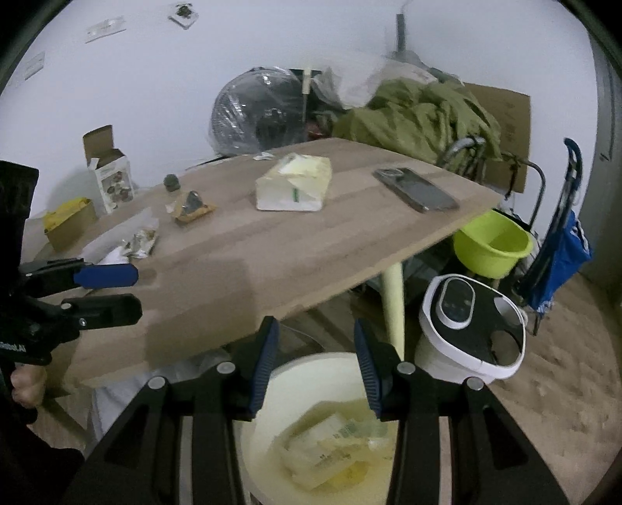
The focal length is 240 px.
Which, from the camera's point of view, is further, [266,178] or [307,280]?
[266,178]

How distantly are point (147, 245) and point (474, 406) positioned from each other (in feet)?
1.125

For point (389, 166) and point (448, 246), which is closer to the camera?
point (389, 166)

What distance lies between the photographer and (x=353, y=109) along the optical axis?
655 mm

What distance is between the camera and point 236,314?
187 millimetres

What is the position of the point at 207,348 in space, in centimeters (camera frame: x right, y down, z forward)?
(-8.4, 7.0, 16.4)

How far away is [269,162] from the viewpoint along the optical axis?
54.2 centimetres

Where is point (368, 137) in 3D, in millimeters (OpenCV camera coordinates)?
(162, -368, 639)

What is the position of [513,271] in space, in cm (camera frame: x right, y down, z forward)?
(117.2, 7.1, 104.0)

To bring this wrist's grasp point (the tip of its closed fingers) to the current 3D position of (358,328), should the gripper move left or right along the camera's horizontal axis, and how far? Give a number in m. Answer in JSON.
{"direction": "right", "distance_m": 0.020}

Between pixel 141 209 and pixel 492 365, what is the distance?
37.49 inches

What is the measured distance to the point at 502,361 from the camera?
473 mm

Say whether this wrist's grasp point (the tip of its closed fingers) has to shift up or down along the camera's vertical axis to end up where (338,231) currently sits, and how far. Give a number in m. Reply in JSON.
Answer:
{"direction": "up", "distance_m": 0.068}

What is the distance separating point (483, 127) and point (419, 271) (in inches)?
28.10

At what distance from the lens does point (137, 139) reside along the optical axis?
0.590m

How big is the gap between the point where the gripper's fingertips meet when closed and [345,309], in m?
0.986

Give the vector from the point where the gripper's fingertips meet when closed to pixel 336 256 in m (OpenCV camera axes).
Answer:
(0.021, -0.040, 0.108)

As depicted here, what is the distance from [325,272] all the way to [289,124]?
725mm

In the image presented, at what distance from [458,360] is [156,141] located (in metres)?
1.209

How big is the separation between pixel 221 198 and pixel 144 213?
0.141 meters

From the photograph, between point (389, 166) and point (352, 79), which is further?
point (352, 79)

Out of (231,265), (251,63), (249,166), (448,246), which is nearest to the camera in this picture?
(231,265)

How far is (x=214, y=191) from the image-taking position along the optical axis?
1.380 ft

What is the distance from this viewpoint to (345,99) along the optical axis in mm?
726

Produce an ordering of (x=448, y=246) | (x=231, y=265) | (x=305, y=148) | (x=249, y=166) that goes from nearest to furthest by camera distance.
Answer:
1. (x=231, y=265)
2. (x=249, y=166)
3. (x=305, y=148)
4. (x=448, y=246)

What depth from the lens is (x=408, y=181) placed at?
14.03 inches

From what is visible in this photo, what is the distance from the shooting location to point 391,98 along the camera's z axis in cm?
68.0
